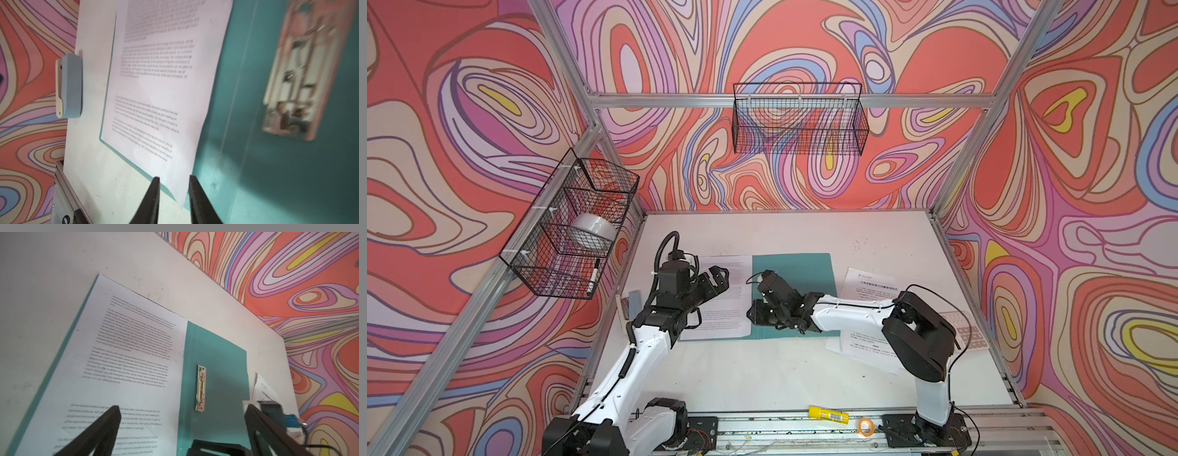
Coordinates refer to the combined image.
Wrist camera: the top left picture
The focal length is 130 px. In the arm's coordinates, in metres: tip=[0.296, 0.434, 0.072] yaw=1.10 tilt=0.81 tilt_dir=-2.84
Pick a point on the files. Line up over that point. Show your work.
Files: at (165, 87)
Where the gripper would land: (199, 163)
Error right in the image: about -0.045 m
Error up in the image: about 0.086 m
Image right, in the arm's axes = (cos(yaw), sin(yaw)) = (cos(1.10), sin(1.10)) = (0.454, 0.891)
Image up, in the arm's axes = (-sin(yaw), cos(yaw)) = (-0.891, 0.454)
Move = error right * image right + error up * image up = -0.045 * (0.454, 0.891) + 0.086 * (-0.891, 0.454) = (-0.097, -0.001) m
Target = tip + move = (0.296, 0.434) + (-0.097, -0.001) = (0.199, 0.433) m
Distance to move = sqrt((-0.097)^2 + (-0.001)^2) = 0.097 m
Already lined up (within 0.02 m)? 0.097 >= 0.02, so no
